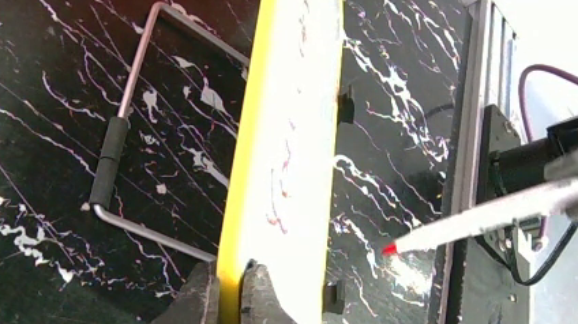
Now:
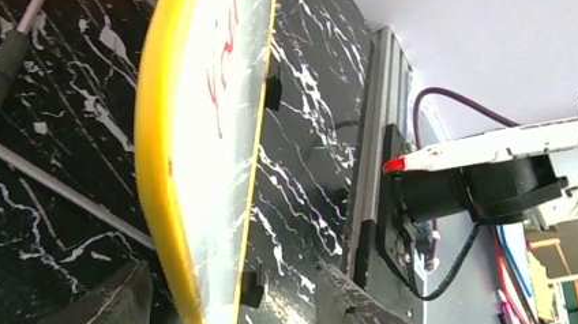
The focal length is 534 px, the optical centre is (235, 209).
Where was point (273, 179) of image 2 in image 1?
[364, 189]
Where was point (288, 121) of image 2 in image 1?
[377, 129]
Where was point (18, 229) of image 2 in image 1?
[152, 274]
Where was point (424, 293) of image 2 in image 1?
[527, 277]
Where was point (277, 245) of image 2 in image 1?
[370, 251]
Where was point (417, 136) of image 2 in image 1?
[524, 111]
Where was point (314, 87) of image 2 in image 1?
[403, 88]
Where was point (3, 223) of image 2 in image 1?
[141, 272]
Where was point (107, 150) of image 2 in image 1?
[214, 195]
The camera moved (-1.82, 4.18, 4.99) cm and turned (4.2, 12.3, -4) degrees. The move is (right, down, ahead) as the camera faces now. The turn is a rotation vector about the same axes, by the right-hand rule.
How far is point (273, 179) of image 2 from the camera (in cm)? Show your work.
Match in image 1: (364, 189)
Lens distortion: small
Corrected for the turn = (364, 189) rotated by (-4.2, -12.3, 4) degrees = (247, 233)
Disparity in y = 233 - 179 = 54 px
Pixels from centre = 233 - 209 = 24 px
Depth = (focal length * move down - pixels from centre * move ahead) / disparity = (534 * 4.18 - 24 * 4.99) / 54 = (2232.12 - 119.76) / 54 = 2112.36 / 54 = 39.1 cm
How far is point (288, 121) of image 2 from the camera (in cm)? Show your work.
Match in image 1: (377, 129)
Lens distortion: small
Corrected for the turn = (377, 129) rotated by (-4.2, -12.3, 4) degrees = (262, 177)
Disparity in y = 177 - 121 = 56 px
Pixels from centre = 177 - 209 = -32 px
Depth = (focal length * move down - pixels from centre * move ahead) / disparity = (534 * 4.18 - (-32) * 4.99) / 56 = (2232.12 - (-159.68)) / 56 = 2391.8 / 56 = 42.7 cm
